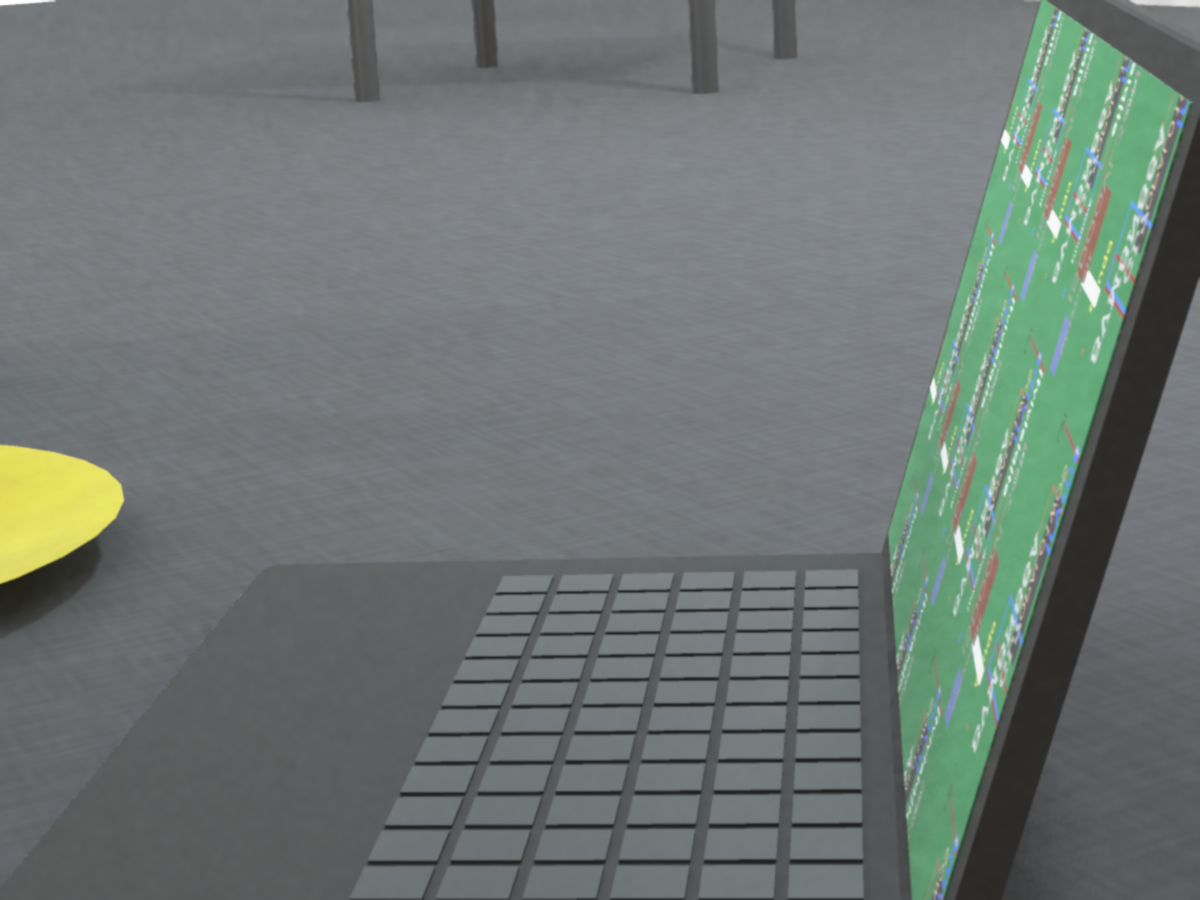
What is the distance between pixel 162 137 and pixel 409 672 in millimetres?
1620

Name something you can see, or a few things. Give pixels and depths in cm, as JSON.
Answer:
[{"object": "laptop", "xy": [721, 660], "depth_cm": 61.3}]

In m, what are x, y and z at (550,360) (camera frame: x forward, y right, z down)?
(1.064, -0.024, -0.043)

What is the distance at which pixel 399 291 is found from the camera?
1267 mm

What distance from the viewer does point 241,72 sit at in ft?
9.452

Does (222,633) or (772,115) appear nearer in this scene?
(222,633)

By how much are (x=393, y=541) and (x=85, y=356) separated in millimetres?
406

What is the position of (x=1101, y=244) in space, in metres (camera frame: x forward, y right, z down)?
(0.422, 0.096, -0.039)

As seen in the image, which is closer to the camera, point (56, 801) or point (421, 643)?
point (56, 801)

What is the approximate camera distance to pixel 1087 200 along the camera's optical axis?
45.5cm

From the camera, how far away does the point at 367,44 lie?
237.8cm

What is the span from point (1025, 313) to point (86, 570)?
390 millimetres

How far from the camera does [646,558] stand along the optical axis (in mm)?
709

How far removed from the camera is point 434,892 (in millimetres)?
483

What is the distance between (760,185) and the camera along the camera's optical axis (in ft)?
5.267

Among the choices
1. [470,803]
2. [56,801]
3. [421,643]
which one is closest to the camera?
[470,803]

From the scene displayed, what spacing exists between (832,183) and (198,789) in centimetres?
111.8

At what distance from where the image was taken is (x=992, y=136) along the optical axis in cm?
180.8
